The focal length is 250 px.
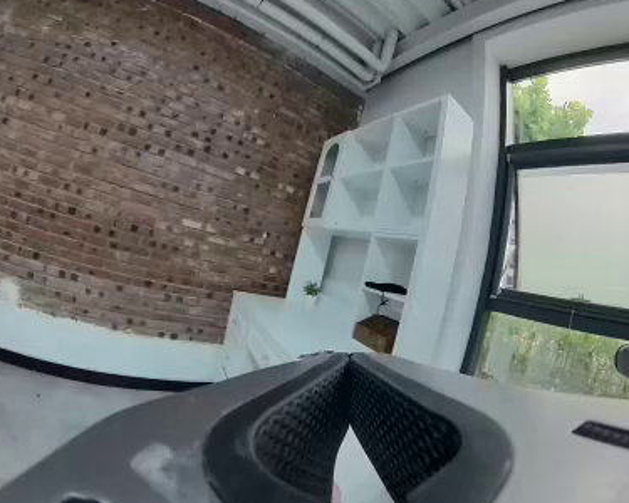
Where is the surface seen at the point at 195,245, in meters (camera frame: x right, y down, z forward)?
(-0.724, -0.029, 1.492)

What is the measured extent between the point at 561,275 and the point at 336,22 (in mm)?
2230

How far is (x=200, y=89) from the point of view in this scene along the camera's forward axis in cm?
134.8

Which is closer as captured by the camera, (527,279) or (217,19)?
(527,279)

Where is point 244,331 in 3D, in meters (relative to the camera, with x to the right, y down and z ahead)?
(-0.352, 0.397, 1.236)

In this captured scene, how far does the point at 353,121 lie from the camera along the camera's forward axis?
195.7cm

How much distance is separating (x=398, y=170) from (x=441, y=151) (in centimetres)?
25.2

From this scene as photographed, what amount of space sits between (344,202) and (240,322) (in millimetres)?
903

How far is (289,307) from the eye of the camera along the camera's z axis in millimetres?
1479

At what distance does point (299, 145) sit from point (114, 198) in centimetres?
123.1

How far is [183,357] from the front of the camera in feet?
4.91

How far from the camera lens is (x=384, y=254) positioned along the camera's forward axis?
3.756 ft

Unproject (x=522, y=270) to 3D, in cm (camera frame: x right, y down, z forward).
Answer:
(107.3, 12.0, 107.2)

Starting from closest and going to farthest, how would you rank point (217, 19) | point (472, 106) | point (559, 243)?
1. point (559, 243)
2. point (472, 106)
3. point (217, 19)

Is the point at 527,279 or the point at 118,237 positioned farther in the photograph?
the point at 118,237

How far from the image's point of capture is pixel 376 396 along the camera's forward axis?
0.289ft

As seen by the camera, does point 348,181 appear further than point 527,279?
Yes

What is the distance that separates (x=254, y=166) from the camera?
1607 millimetres

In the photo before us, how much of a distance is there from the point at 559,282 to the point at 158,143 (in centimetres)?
226.3

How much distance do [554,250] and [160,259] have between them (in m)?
2.14

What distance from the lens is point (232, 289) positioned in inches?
64.60

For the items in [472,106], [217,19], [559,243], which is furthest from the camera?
[217,19]

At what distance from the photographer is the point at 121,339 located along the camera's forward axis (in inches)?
51.45
